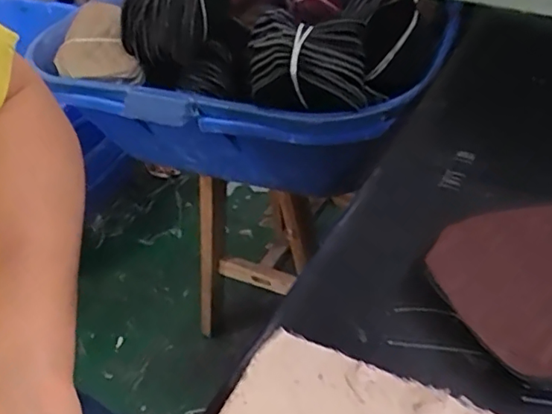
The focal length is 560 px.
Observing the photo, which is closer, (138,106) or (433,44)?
(138,106)

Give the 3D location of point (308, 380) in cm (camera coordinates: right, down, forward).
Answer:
(1.4, 7.6, 24.3)

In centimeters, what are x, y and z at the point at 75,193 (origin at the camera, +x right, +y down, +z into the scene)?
(-11.2, -0.8, 30.9)

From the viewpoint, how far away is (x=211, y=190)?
961 millimetres

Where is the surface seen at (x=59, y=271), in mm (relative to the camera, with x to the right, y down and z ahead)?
(-107, 32, 270)

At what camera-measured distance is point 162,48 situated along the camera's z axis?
0.603 metres

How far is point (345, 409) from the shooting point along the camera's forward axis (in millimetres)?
233

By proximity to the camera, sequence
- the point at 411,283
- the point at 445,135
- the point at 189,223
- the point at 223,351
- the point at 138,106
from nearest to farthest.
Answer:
the point at 411,283
the point at 445,135
the point at 138,106
the point at 223,351
the point at 189,223

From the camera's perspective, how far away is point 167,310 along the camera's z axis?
1.315m

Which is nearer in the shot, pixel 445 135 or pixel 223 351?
pixel 445 135

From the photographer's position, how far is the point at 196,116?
1.852 feet

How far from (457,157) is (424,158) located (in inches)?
1.63

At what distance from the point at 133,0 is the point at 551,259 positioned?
0.492m

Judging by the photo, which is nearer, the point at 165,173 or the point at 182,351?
the point at 182,351

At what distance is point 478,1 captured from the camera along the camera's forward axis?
0.624 metres

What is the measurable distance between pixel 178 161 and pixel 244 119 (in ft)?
0.686

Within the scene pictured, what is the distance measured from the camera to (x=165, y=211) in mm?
1639

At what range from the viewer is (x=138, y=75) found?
2.149 ft

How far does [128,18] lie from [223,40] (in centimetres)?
13.4

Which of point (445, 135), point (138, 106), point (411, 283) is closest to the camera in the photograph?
point (411, 283)

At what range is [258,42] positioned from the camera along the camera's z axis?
503 mm

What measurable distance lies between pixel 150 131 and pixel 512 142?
40.2 centimetres

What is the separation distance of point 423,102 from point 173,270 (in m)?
1.037
